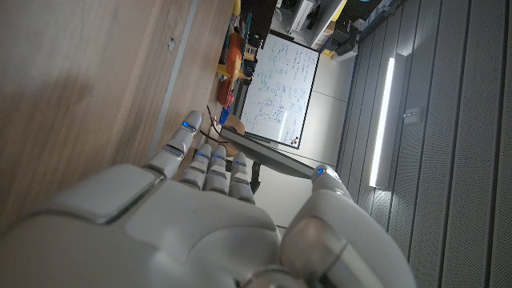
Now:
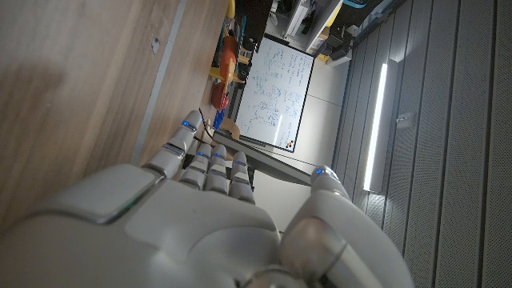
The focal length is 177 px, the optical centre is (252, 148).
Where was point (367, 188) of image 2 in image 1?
[373, 184]
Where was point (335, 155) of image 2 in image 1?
[341, 151]
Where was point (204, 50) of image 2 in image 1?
[212, 48]
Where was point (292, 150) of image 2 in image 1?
[297, 147]
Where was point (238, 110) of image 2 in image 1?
[243, 107]
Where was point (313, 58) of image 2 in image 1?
[318, 54]
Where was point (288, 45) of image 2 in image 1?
[293, 40]
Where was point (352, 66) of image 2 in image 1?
[358, 61]
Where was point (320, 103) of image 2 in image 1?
[325, 99]
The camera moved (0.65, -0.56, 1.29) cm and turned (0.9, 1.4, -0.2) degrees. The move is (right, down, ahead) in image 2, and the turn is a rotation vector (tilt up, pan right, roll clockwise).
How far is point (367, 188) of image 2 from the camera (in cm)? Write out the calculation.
In image 1: (373, 184)
Lens distortion: small
Without the rotation = (373, 184) rotated by (-0.9, -1.4, 0.2) degrees = (367, 187)
Disparity in y = 187 - 188 = -1 px, too small to triangulate
Estimated depth ≈ 162.7 cm
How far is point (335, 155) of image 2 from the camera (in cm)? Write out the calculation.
In image 1: (341, 151)
Lens distortion: small
Without the rotation = (341, 151) rotated by (-0.9, -1.4, 0.2) degrees = (336, 154)
Disparity in x = 336 - 335 = 1 px, too small to triangulate
Estimated depth ≈ 232.7 cm
